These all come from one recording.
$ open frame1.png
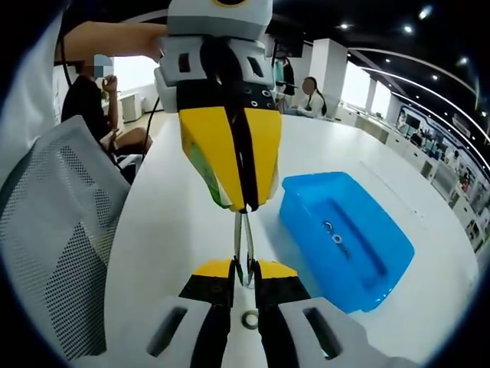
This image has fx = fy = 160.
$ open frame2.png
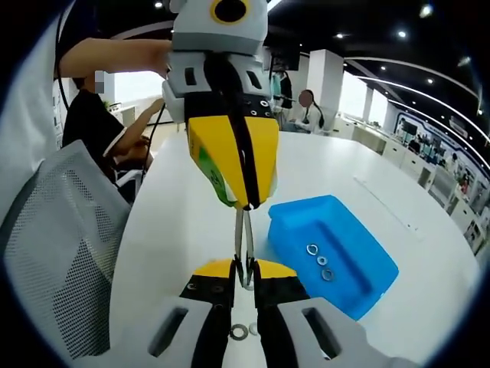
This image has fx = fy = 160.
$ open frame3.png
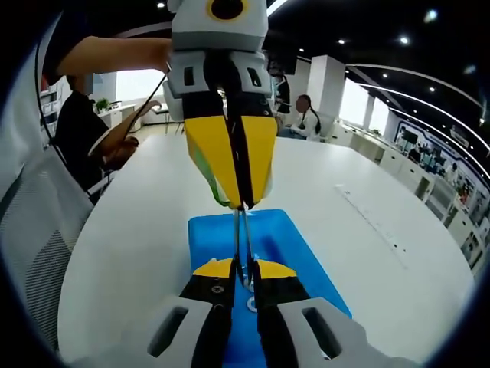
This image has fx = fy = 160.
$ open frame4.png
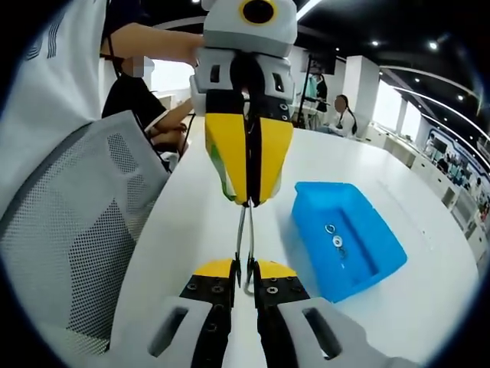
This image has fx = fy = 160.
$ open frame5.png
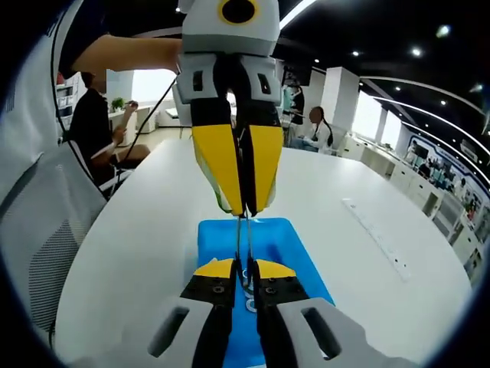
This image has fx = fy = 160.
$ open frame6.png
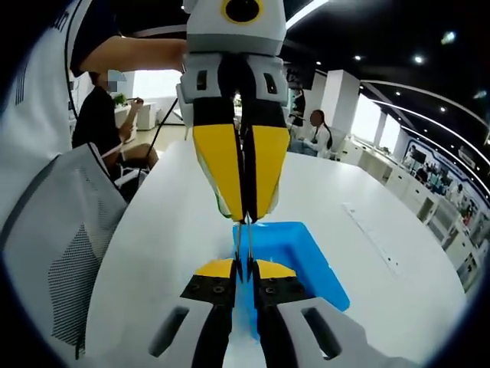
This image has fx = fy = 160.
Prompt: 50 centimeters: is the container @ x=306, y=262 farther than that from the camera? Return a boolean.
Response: false

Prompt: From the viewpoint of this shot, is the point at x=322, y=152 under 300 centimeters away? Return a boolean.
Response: true

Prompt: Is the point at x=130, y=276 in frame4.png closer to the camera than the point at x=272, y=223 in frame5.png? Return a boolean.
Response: true

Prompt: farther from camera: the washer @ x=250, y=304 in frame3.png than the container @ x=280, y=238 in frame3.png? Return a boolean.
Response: false

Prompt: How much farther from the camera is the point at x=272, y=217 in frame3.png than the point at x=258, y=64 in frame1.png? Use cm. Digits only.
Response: 12.0

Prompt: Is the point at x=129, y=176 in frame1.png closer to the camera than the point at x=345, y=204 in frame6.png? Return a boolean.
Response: false

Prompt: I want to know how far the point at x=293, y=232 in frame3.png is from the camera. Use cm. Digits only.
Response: 18.2

